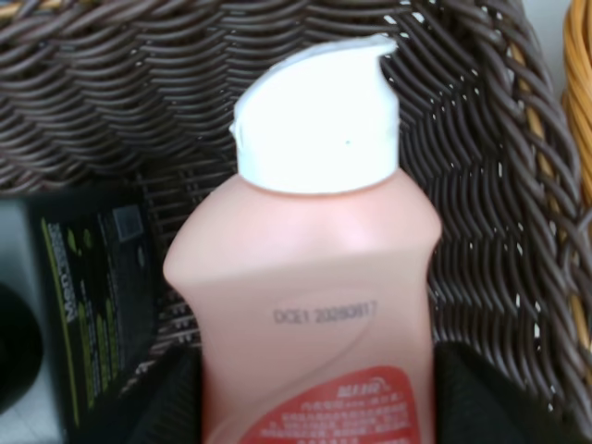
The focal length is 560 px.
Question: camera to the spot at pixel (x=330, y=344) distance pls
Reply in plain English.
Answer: Its depth is about 94 mm.

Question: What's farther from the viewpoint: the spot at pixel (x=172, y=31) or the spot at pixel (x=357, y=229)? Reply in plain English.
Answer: The spot at pixel (x=172, y=31) is further away.

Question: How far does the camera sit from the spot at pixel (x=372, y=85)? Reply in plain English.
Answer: Roughly 89 mm from the viewpoint.

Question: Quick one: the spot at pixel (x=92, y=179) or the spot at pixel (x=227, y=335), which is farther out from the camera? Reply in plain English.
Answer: The spot at pixel (x=92, y=179) is the more distant one.

